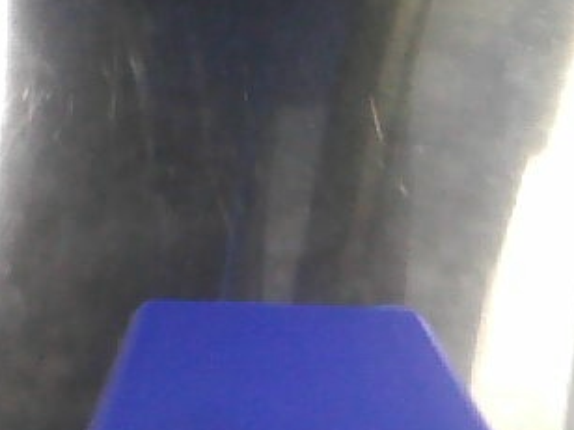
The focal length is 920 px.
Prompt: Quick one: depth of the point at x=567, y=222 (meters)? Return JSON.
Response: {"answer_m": 0.268}

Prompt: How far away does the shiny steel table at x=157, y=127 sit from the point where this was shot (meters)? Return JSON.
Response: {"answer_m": 0.265}

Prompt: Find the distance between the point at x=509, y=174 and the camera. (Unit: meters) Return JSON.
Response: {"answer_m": 0.269}

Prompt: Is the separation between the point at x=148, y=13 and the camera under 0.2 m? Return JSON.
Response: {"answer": false}

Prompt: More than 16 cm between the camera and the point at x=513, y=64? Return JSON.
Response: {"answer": true}

